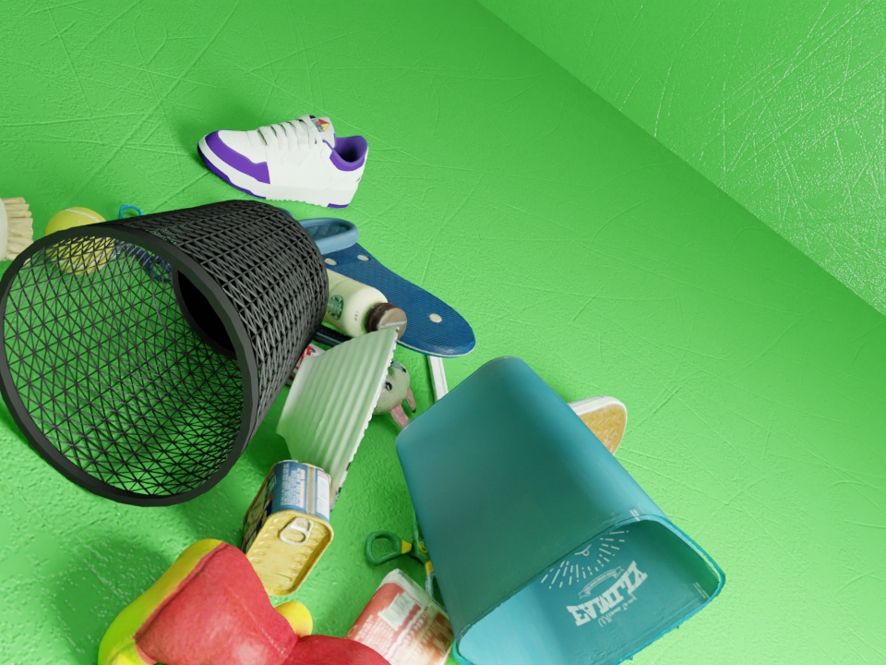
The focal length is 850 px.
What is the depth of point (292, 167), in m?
1.086
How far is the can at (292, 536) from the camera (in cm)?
66.5
